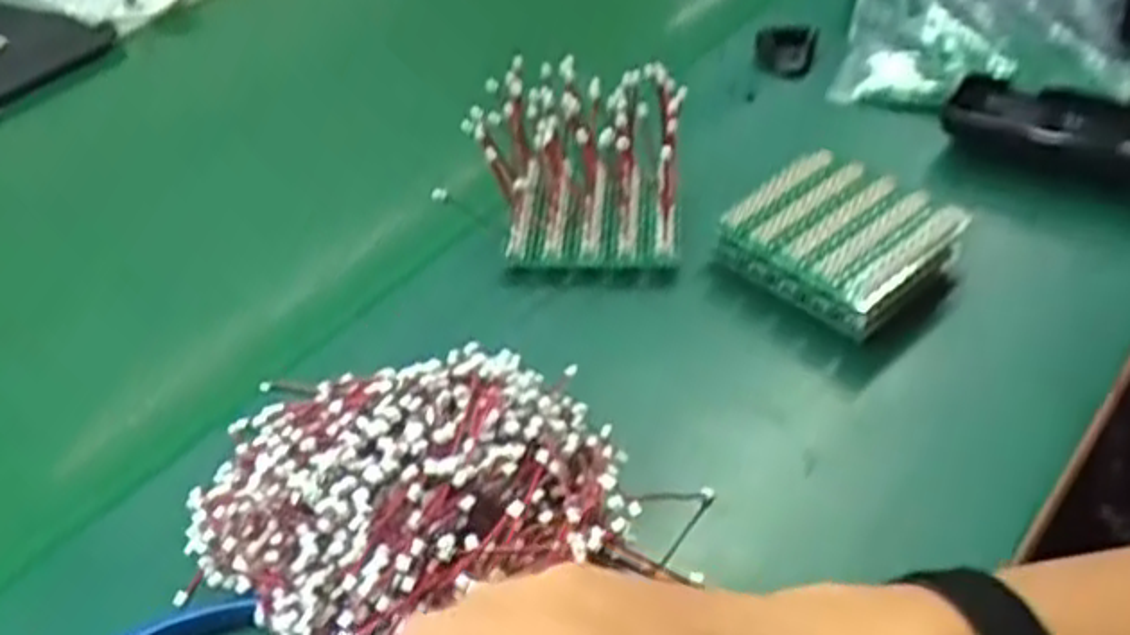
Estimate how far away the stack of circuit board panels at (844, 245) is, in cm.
48.7
